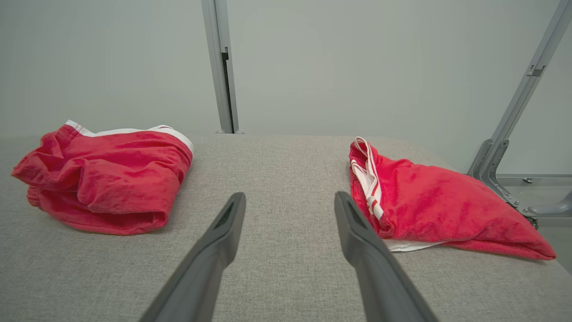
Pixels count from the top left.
1. Identify the one closer to the camera: pixel (x=514, y=182) or pixel (x=467, y=80).
pixel (x=467, y=80)
2. What depth would a depth sensor at the camera report for pixel (x=213, y=105) (millimeters)? Number only.
763
3. checking depth order, pixel (x=313, y=195) or pixel (x=451, y=65) nearer the camera?
pixel (x=313, y=195)
4. Say which is nearer to the lens: pixel (x=273, y=42) or pixel (x=277, y=226).
pixel (x=277, y=226)
5. how far away is pixel (x=313, y=195) from pixel (x=277, y=226)
Use millimeters. Number only.
68
